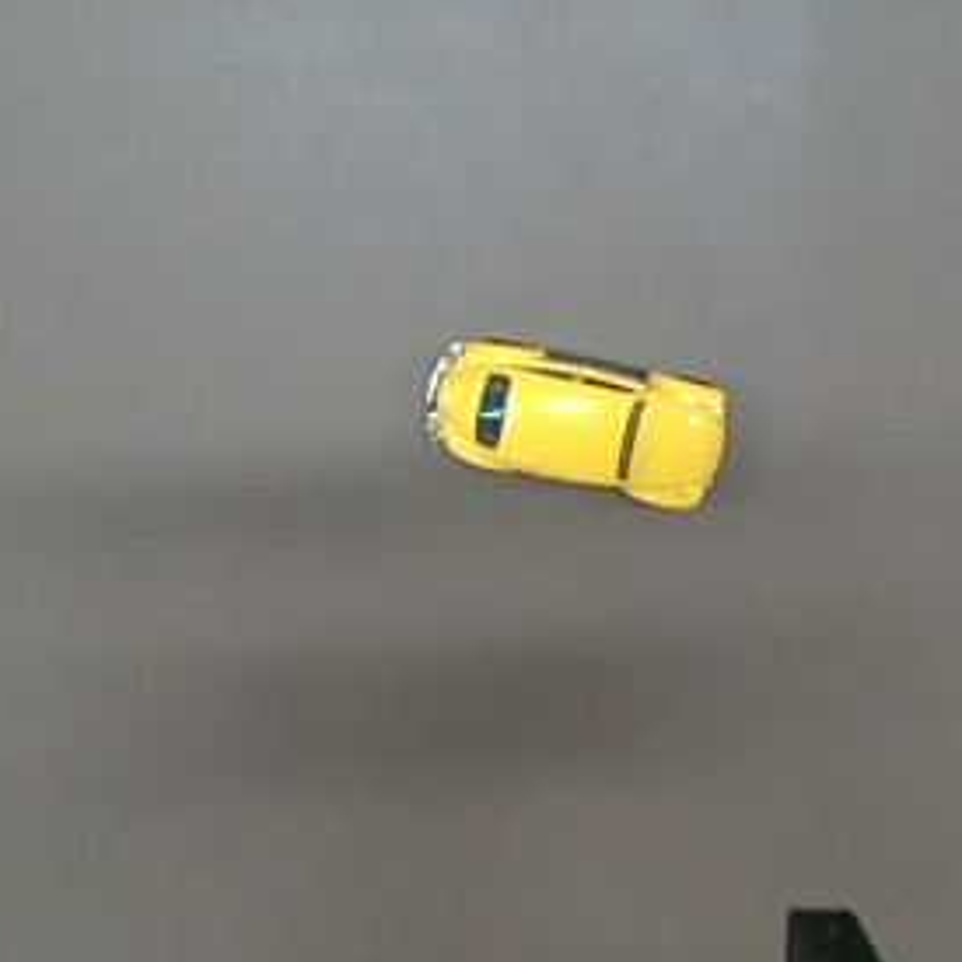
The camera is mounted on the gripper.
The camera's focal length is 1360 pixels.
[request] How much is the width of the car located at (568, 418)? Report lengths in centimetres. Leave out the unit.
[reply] 4.3
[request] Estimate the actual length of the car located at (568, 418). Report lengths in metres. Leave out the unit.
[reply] 0.108
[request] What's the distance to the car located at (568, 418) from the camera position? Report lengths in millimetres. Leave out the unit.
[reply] 472
